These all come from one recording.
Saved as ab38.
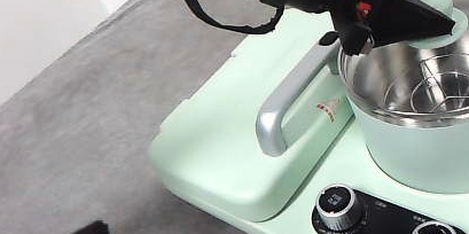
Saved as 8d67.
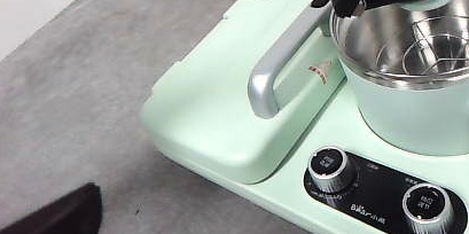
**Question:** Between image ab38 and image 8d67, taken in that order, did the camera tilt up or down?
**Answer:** down

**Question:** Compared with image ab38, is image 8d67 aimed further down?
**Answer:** yes

